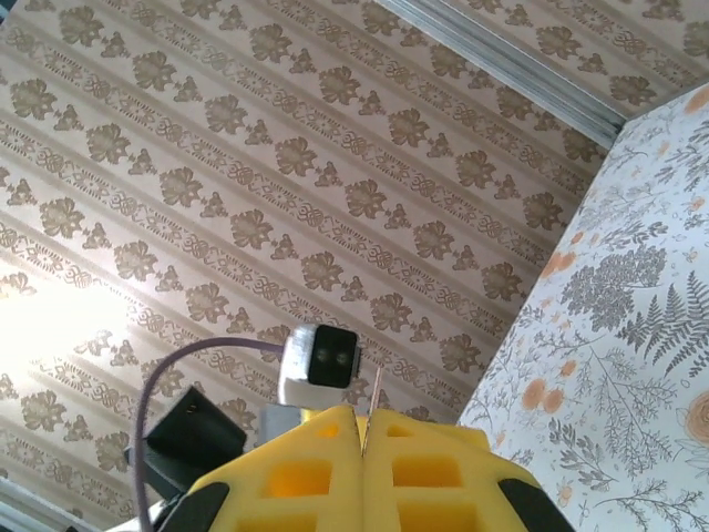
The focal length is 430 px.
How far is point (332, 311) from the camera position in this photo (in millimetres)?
725

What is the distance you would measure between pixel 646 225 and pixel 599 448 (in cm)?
25.6

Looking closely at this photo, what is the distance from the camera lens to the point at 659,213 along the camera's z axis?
1.528 ft

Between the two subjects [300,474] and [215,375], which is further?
[215,375]

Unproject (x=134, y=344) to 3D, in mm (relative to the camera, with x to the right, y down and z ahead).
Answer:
(-367, 129, 706)

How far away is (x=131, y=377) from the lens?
70.6cm

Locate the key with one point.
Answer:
[376, 390]

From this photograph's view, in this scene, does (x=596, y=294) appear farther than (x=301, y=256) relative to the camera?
No

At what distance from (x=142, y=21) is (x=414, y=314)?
664mm

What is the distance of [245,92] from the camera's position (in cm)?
71.9

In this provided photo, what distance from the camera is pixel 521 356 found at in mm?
576

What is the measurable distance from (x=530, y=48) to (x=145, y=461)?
0.760 meters

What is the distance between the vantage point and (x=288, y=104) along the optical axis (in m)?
0.723

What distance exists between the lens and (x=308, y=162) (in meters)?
0.725

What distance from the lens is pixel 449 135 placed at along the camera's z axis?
2.421ft

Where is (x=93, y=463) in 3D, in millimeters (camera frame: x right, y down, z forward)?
(-435, 326, 704)

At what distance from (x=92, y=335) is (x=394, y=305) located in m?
0.500
